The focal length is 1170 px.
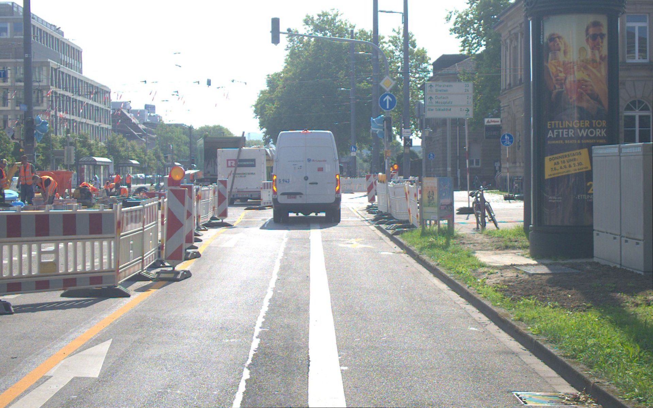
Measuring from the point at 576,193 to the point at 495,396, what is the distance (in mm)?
11227

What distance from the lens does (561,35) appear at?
62.2 feet

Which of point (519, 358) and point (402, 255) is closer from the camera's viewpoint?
point (519, 358)

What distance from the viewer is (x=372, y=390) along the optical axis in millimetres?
8192

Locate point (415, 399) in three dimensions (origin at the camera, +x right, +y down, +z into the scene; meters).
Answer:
(0.62, 1.35, 7.94)

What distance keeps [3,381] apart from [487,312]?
6210 mm

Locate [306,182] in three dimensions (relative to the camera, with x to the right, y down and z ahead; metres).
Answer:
(-0.50, -0.49, 32.71)

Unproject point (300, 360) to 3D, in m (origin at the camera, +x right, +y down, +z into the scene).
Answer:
(-0.20, 1.31, 9.50)

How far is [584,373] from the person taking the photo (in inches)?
337

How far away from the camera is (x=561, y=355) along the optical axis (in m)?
9.47

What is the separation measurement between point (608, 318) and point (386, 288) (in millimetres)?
4568

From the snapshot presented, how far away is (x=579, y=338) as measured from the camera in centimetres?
969

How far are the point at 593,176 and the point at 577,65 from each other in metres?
1.79

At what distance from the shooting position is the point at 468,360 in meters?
9.62

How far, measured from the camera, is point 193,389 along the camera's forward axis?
8212 millimetres

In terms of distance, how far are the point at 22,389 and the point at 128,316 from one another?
4.16 meters

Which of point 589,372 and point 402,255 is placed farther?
point 402,255

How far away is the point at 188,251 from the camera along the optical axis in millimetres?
16607

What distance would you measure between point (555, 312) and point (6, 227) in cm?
594

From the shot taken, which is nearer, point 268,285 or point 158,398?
point 158,398

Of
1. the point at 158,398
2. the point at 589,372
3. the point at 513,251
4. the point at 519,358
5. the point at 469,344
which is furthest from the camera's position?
the point at 513,251

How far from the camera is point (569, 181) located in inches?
744

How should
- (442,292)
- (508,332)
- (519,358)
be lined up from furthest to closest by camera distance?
(442,292)
(508,332)
(519,358)
